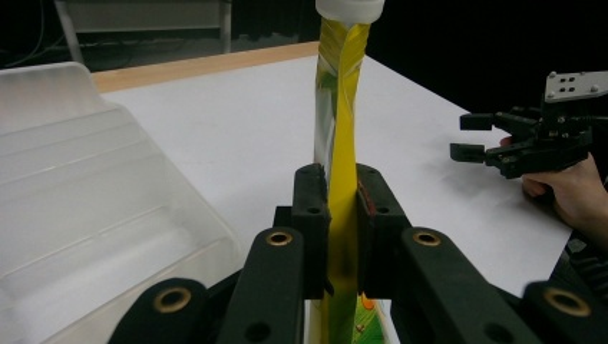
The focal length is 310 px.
Does the tub seen at (86, 194) appear closer to the camera than the spot at pixel (214, 169) in this picture? Return a boolean.

True

What's the z-distance of the spot at pixel (33, 285) from the camera? Use centimeters. Number only.

21.7

How far is the spot at pixel (59, 37) to the spot at pixel (53, 22)? Use centimeters. Number only.

7.5

